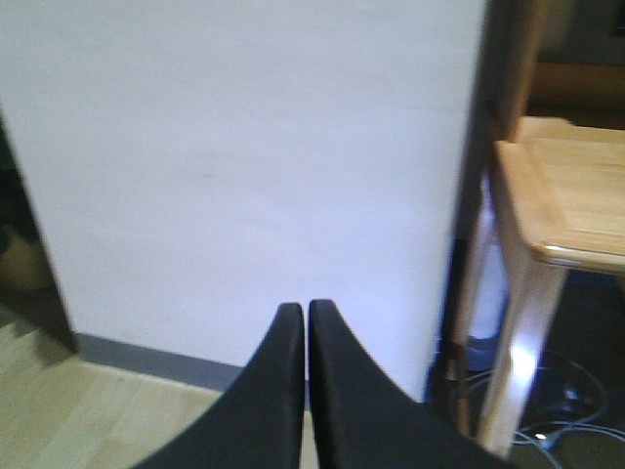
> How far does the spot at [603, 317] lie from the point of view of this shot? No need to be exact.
It's about 148 cm away.
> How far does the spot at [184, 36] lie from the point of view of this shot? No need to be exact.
It's about 79 cm away.
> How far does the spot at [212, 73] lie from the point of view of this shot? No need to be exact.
It's about 81 cm away.
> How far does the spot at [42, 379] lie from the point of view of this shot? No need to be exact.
It's about 128 cm away.
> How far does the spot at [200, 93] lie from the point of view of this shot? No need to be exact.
It's about 84 cm away.
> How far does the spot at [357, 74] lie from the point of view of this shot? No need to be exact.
It's about 75 cm away.
